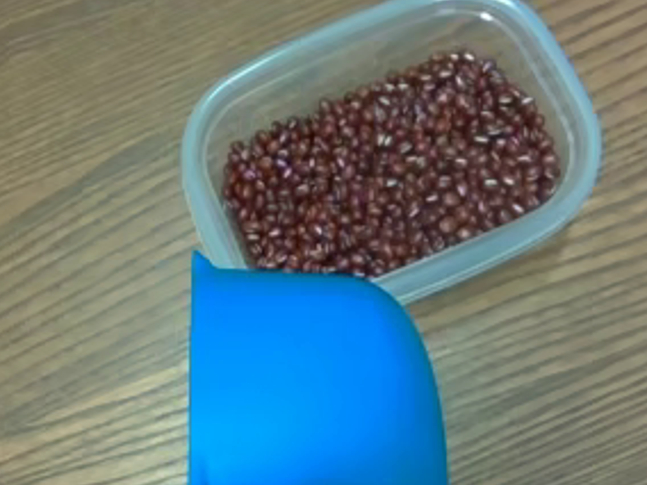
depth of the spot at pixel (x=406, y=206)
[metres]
roughly 0.32 m

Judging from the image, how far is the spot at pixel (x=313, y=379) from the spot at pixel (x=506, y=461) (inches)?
roughly 11 in

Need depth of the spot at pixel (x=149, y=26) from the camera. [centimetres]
roughly 41 cm

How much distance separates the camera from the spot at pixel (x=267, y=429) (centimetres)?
roughly 9 cm

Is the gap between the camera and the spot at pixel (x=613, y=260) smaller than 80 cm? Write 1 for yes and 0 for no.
1

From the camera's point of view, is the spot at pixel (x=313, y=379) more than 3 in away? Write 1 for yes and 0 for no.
1

